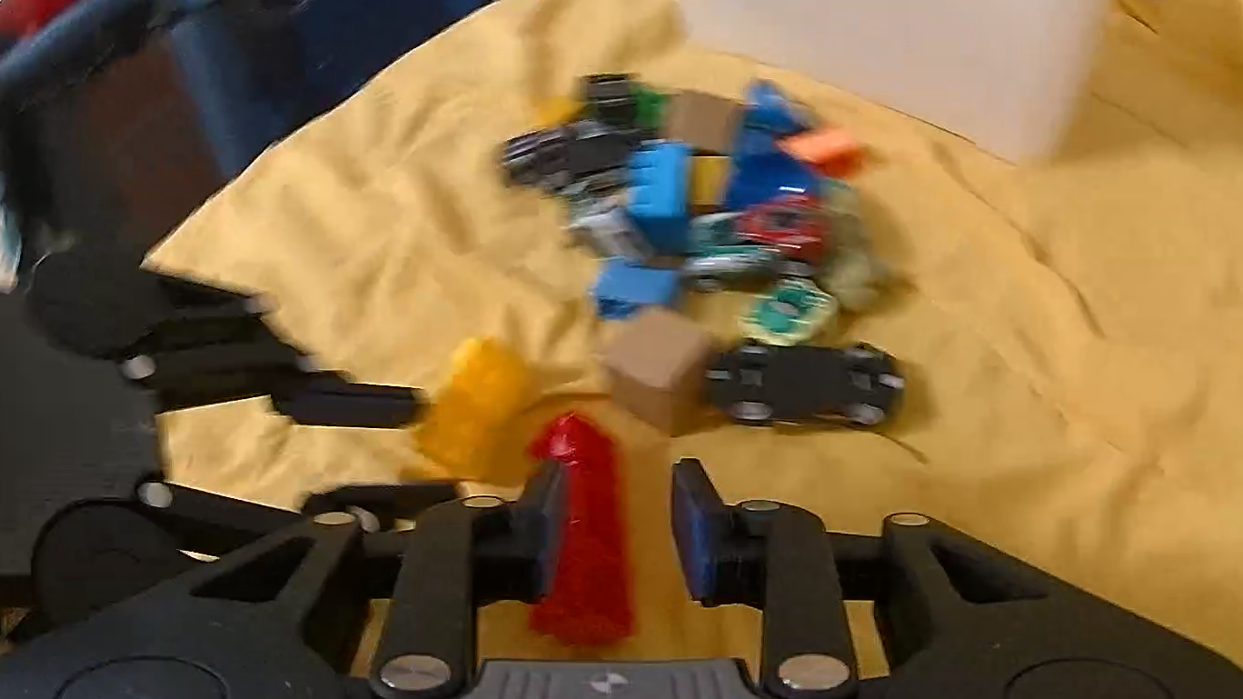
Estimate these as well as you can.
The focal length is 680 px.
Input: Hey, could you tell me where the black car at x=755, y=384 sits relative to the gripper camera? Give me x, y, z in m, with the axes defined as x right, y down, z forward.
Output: (0.045, 0.022, 0.226)
